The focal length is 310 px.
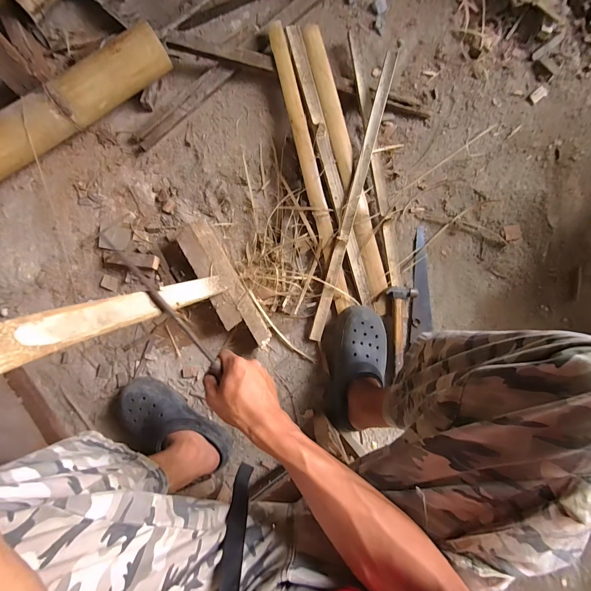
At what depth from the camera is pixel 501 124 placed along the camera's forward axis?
2.513ft

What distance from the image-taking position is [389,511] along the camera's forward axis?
32.4 centimetres

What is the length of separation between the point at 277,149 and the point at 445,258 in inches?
19.35

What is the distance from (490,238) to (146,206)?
83.9 centimetres

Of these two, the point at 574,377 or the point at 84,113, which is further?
the point at 84,113

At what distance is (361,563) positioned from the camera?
306 mm

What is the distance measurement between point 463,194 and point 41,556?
0.95 meters

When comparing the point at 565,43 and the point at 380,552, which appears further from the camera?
the point at 565,43

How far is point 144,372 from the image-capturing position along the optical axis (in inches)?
28.09

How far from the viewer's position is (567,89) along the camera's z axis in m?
0.77

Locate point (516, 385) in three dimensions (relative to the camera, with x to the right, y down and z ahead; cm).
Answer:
(22.0, 8.9, 30.3)

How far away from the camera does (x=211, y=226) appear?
74.2cm

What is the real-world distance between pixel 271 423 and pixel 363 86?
0.75 metres

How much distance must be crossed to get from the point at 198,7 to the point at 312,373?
902mm

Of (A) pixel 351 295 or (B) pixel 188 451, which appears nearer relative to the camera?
(B) pixel 188 451

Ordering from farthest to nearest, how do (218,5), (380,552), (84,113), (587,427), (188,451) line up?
(218,5) > (84,113) > (188,451) > (380,552) > (587,427)

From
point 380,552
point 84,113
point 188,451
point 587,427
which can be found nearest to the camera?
point 587,427

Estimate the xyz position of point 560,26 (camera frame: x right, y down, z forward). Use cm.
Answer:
(66.8, -67.8, 77.0)

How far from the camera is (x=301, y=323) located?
72.9 centimetres

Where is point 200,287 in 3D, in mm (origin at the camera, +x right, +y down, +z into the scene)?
(-181, -15, 580)

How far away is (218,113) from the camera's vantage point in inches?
28.68

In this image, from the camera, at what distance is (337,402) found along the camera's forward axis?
66.8 centimetres

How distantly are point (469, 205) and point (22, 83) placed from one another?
1.06 meters
